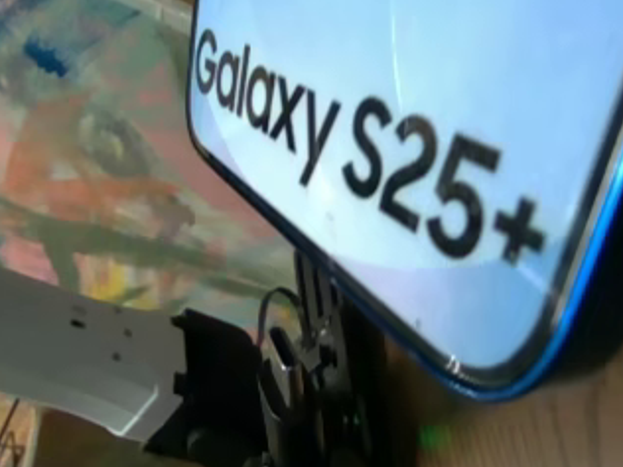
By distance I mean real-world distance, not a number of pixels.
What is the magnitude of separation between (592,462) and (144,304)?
103.2cm

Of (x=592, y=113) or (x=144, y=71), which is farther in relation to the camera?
(x=144, y=71)

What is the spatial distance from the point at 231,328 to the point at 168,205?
67.8 cm

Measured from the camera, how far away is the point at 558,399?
0.345 metres

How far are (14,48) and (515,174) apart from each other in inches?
36.22

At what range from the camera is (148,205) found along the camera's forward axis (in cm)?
105.5

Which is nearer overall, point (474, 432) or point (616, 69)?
point (616, 69)

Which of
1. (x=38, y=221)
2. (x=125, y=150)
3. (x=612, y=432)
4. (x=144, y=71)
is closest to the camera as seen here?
(x=612, y=432)

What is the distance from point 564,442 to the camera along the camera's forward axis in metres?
0.333

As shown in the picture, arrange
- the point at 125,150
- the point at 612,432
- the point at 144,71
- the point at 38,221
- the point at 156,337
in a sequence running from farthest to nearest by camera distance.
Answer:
the point at 38,221, the point at 125,150, the point at 144,71, the point at 156,337, the point at 612,432

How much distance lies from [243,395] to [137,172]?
0.684 metres

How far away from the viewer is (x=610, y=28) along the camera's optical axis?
37 millimetres

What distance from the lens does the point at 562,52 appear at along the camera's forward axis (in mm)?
39

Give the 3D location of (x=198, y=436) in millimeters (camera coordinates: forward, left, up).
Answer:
(365, 67, -119)

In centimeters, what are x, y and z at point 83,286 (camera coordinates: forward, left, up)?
(118.7, 43.1, -10.1)

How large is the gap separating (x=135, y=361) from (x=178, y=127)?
641 millimetres

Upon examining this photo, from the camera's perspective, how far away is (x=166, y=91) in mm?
903

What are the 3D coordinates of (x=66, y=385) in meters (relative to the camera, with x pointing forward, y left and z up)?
(0.332, 0.131, -0.081)

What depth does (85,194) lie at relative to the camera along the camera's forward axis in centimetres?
102.4

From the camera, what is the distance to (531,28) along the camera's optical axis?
0.135 ft

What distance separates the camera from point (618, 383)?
12.63 inches

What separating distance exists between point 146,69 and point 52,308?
604mm

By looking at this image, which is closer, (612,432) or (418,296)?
(418,296)
